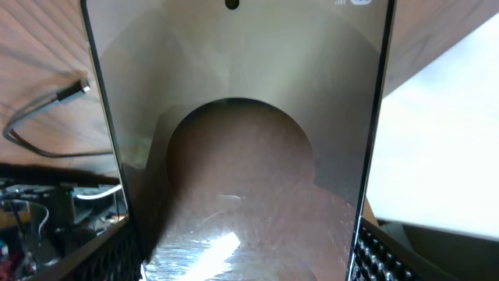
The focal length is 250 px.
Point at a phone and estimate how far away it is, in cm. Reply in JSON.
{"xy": [239, 80], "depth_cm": 7.1}
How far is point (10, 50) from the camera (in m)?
0.172
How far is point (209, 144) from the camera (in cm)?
7.8
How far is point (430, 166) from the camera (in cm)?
59.9
